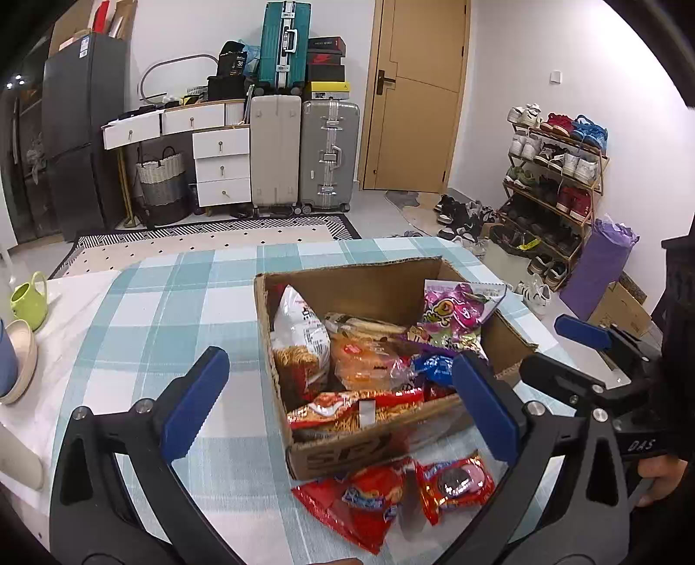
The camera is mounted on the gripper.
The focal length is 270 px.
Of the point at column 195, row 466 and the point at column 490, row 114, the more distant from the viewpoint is the point at column 490, row 114.
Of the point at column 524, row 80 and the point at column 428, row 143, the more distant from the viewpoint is the point at column 428, row 143.
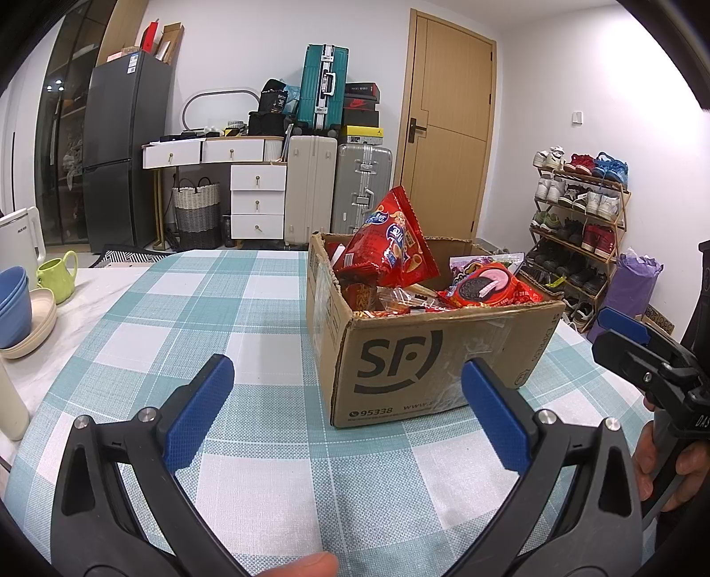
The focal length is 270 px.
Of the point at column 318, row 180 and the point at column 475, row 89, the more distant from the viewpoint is the point at column 475, row 89.
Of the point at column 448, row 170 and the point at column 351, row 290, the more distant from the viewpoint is the point at column 448, row 170.
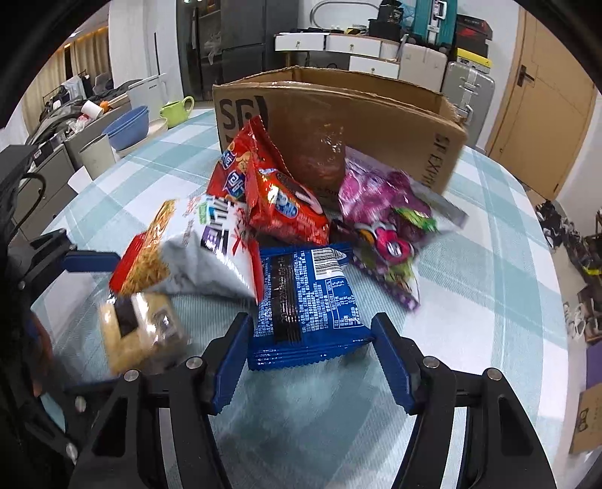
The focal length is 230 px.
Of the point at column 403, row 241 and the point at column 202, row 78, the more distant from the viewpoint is the point at column 202, row 78.
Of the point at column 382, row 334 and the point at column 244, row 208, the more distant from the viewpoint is the point at column 244, row 208.
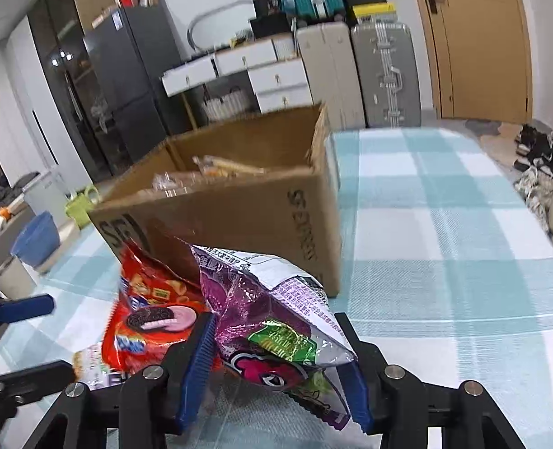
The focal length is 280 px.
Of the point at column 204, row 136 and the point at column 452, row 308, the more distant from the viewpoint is the point at column 204, row 136.
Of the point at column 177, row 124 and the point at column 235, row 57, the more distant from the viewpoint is the point at column 177, row 124.
